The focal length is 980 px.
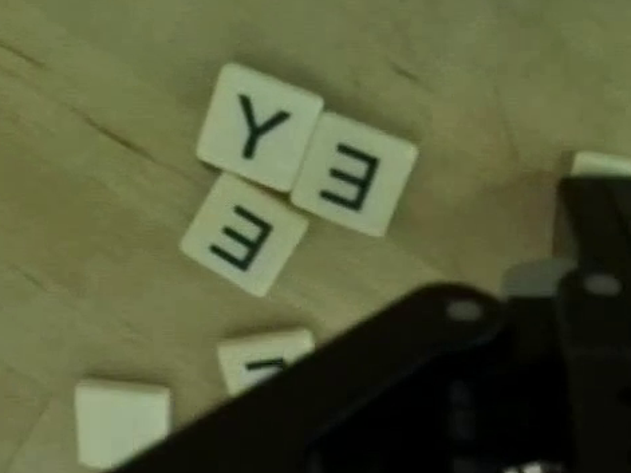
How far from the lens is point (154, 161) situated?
187 millimetres

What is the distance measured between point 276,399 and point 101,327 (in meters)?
0.10

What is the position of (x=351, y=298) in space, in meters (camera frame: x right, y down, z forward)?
(0.007, 0.012, 0.189)

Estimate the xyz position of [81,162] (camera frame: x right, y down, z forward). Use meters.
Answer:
(-0.044, -0.014, 0.190)

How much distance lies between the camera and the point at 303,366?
0.11 meters

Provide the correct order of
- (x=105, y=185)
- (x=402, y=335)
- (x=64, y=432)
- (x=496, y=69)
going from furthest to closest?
1. (x=64, y=432)
2. (x=105, y=185)
3. (x=496, y=69)
4. (x=402, y=335)

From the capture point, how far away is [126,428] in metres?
0.21

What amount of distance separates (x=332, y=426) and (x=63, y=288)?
0.11m

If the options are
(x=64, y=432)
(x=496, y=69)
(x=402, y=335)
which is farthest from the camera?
(x=64, y=432)

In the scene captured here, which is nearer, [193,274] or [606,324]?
[606,324]

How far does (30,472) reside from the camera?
220mm

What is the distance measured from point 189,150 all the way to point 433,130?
46 millimetres

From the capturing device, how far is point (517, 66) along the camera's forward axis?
16.5cm

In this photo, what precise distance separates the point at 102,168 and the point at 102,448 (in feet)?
0.19

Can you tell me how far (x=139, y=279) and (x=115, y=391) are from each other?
0.02 metres

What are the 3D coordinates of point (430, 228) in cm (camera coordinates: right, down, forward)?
(2.1, -0.2, 18.0)

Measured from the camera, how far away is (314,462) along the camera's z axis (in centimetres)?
9.8

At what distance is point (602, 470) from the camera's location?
0.09 meters

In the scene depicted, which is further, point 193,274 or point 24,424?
point 24,424

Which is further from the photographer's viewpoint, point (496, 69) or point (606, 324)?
point (496, 69)

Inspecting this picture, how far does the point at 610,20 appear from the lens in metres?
0.16

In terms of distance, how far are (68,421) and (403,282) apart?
7.8cm

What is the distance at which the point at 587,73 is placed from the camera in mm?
163
